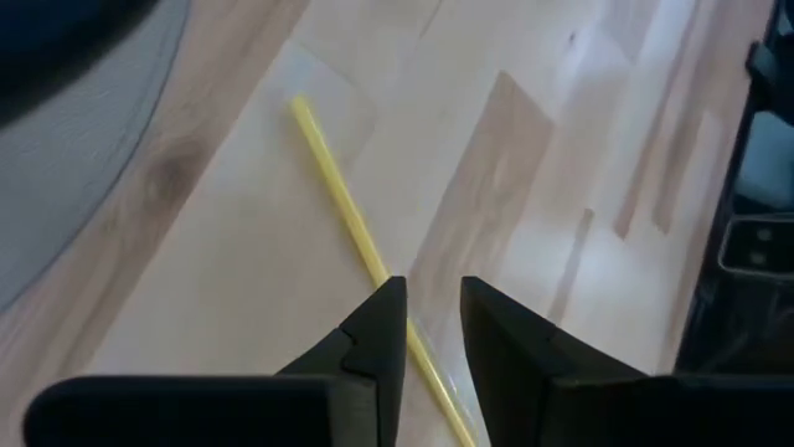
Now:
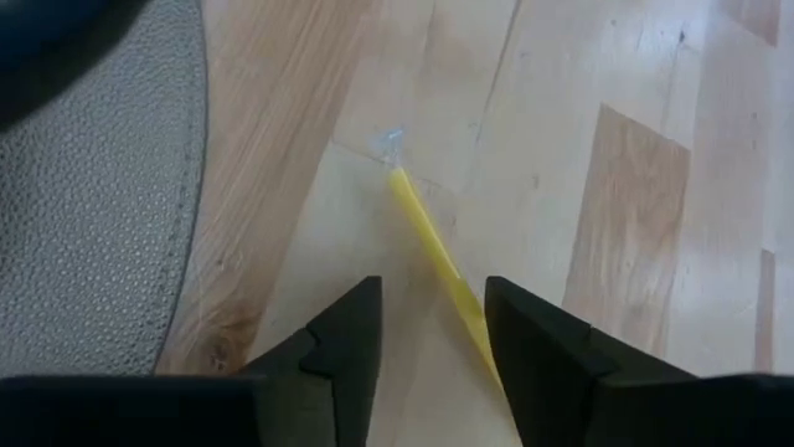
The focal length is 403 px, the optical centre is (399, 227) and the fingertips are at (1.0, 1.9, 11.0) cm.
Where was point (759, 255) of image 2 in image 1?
[583, 212]
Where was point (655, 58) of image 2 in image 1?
[550, 46]
